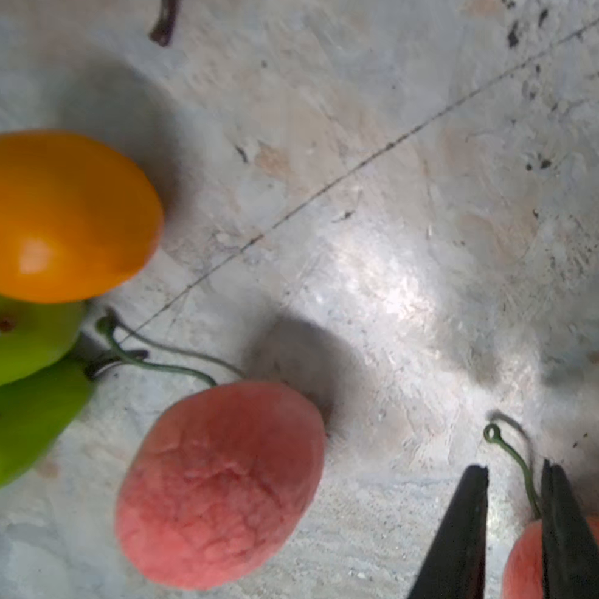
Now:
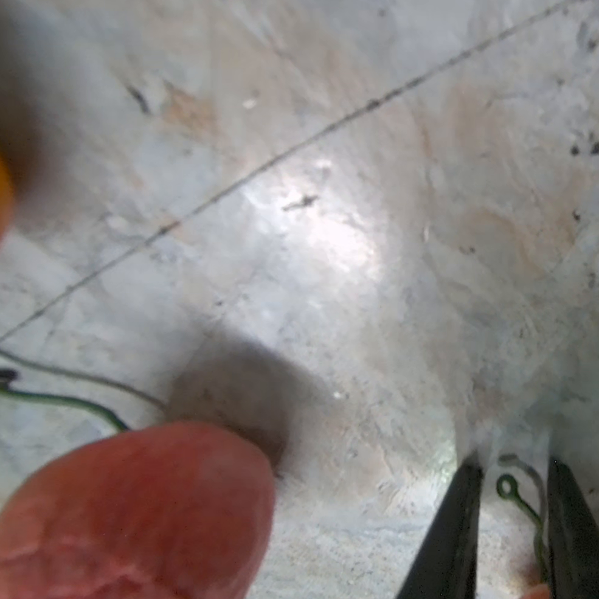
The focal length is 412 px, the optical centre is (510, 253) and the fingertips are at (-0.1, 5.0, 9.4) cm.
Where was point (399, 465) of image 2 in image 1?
[418, 423]
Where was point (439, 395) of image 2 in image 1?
[446, 361]
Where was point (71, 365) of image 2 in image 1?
[185, 345]
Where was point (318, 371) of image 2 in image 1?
[356, 344]
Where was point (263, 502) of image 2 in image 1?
[317, 439]
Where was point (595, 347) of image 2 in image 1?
[562, 316]
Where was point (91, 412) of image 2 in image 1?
[196, 379]
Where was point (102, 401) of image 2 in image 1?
[204, 371]
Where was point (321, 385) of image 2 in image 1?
[358, 355]
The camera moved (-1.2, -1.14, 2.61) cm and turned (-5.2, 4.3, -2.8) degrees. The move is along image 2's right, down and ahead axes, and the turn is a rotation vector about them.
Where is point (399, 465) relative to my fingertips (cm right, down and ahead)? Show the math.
In image 1: (418, 423)
Lens distortion: small
Corrected for the turn = (418, 423) rotated by (5.2, -4.3, 2.8) degrees = (381, 378)
Parallax in y = 378 - 465 = -87 px
Pixels from centre = 378 - 253 = 125 px
Depth = (focal length * move down - pixels from centre * move ahead) / parallax = (412 * (-1.14) - 125 * 2.61) / (-87) = (-469.68 - 326.25) / (-87) = -795.93 / (-87) = 9.1 cm
Right of the camera: about -2.5 cm
Down from the camera: about 4.4 cm
Offset = (right, down, depth) - fingertips = (-2.5, 4.4, 9.1) - (-0.1, 5.0, 9.4) = (-2.4, -0.6, -0.3) cm
Between the fingers? maybe
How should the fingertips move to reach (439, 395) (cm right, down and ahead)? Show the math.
In image 1: (446, 361)
Lens distortion: small
Corrected for the turn = (446, 361) rotated by (5.2, -4.3, 2.8) degrees = (411, 319)
Parallax in y = 319 - 395 = -76 px
Pixels from centre = 319 - 253 = 66 px
Depth = (focal length * move down - pixels from centre * move ahead) / parallax = (412 * (-1.14) - 66 * 2.61) / (-76) = (-469.68 - 172.26) / (-76) = -641.94 / (-76) = 8.4 cm
Right of the camera: about -1.5 cm
Down from the camera: about 2.7 cm
Offset = (right, down, depth) - fingertips = (-1.5, 2.7, 8.4) - (-0.1, 5.0, 9.4) = (-1.4, -2.3, -1.0) cm
Between the fingers? no
